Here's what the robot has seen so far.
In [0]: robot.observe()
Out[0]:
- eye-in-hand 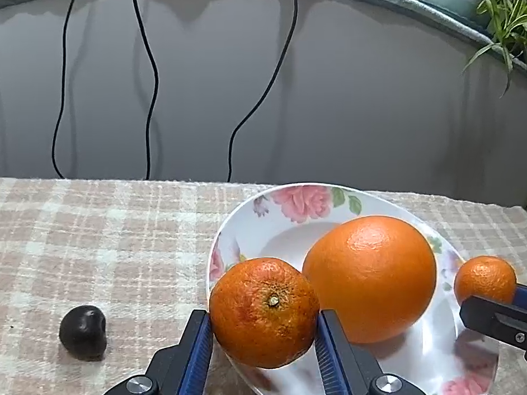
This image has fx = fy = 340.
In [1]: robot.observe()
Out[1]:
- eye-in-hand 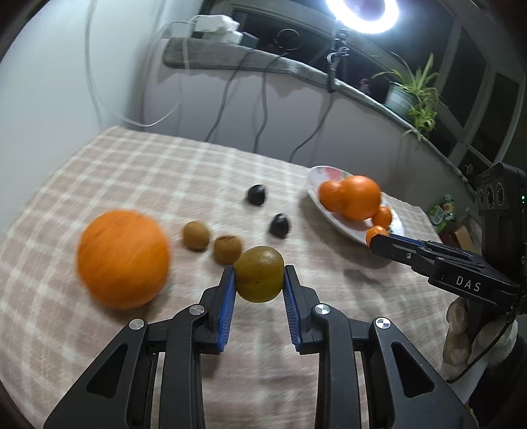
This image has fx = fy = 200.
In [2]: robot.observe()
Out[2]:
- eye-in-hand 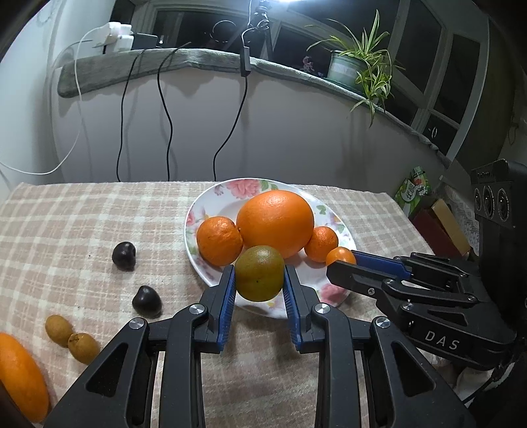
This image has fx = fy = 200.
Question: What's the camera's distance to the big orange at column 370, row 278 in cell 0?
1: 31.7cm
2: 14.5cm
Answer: 2: 14.5cm

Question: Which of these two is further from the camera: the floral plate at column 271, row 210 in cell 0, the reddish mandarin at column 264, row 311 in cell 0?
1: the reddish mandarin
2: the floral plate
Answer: 2: the floral plate

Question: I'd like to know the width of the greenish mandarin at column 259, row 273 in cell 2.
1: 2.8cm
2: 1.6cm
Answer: 1: 2.8cm

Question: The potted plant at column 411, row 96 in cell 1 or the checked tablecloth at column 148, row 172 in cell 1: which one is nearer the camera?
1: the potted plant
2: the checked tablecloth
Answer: 2: the checked tablecloth

